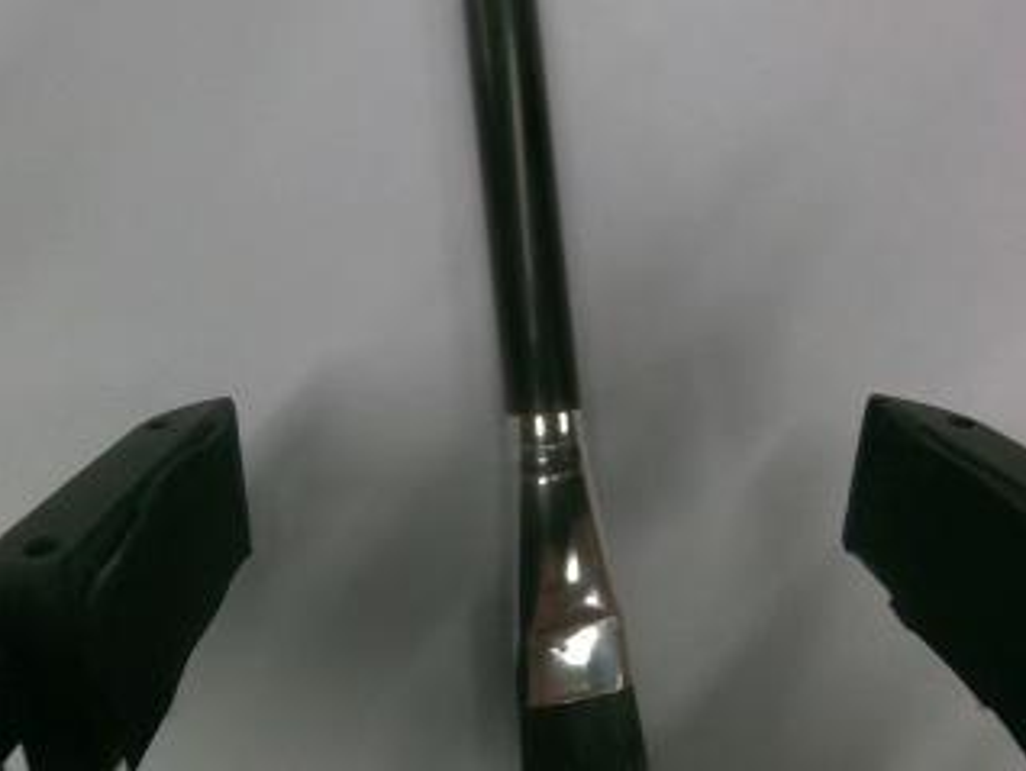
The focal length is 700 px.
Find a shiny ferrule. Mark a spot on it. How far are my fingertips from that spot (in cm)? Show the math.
Where the fingertips would meet: pixel (534, 430), depth ≈ 11.4 cm
Shiny ferrule: pixel (575, 669), depth ≈ 10.7 cm
Ahead = object depth − fingertip depth = 10.7 − 11.4 = -0.7 cm
Right of the fingertips ≈ 0.6 cm
Down from the fingertips ≈ 3.6 cm
Distance = √(ahead² + right² + down²) = √((-0.7)² + 0.6² + 3.6²) = 3.7 cm
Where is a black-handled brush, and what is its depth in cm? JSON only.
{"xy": [582, 720], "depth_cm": 10.7}
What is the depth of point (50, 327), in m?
0.113
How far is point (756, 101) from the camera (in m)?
0.117
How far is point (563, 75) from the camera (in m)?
0.115
